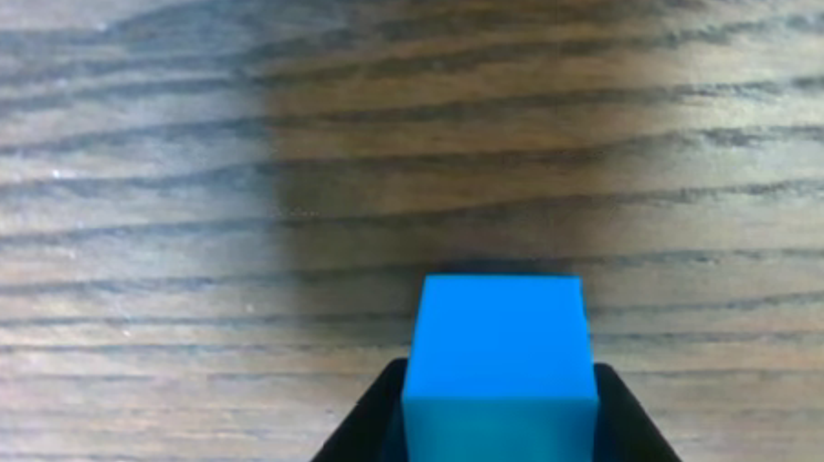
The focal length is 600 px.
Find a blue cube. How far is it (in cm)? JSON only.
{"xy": [501, 380], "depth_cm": 7.9}
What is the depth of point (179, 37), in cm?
8.1
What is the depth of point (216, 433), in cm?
12.3
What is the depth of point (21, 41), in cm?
8.2
